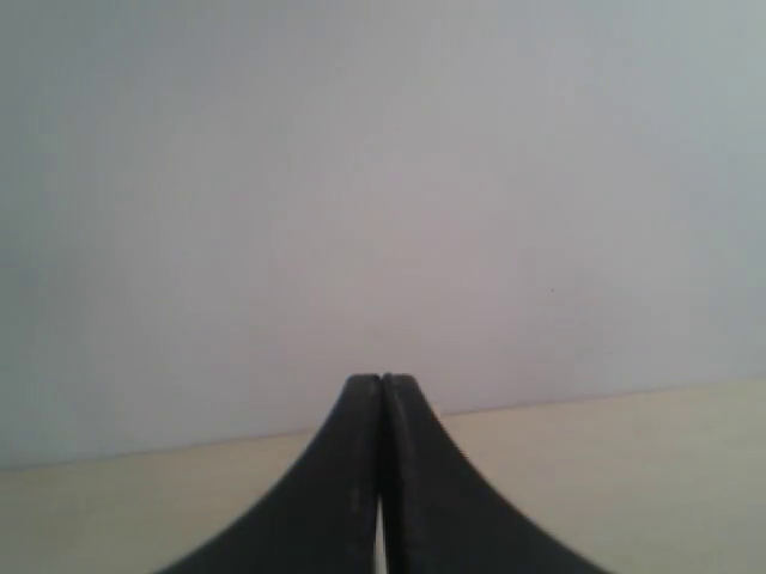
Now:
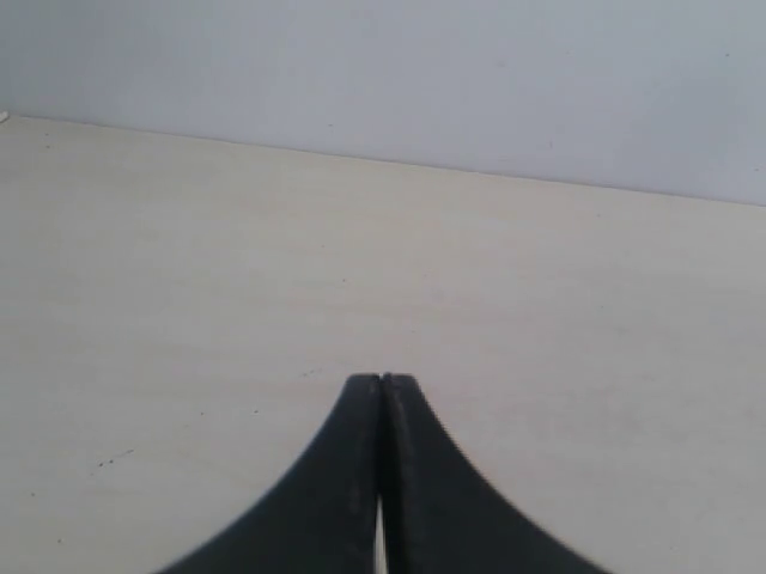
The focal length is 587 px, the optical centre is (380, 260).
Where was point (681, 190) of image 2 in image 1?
[557, 399]
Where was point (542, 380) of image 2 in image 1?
out of view
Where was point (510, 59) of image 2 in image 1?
[382, 330]
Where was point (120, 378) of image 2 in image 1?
out of view
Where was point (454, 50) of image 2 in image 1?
[334, 334]
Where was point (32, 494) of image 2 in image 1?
out of view
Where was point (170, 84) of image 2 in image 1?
[81, 418]
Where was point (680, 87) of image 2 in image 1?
[523, 322]
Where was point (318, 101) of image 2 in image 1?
[224, 399]
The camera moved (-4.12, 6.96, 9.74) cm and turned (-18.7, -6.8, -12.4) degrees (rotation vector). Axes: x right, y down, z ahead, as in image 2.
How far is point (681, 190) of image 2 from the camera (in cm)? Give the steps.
Match in image 1: (557, 399)
Lens distortion: small
With the camera's turn undone = (557, 399) rotated by (18.7, 6.8, 12.4) degrees = (615, 250)
Parallax in x = 615 - 681 = -66 px
Pixels from centre = 615 - 380 = 235 px
Depth = (focal length * move right - pixels from centre * move ahead) / parallax = (587 * (-4.12) - 235 * 9.74) / (-66) = (-2418.44 - 2288.9) / (-66) = -4707.34 / (-66) = 71.3 cm
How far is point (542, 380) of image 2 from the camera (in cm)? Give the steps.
Match in image 1: out of view, so can't triangulate
Depth by eye ≈ 40.1 cm
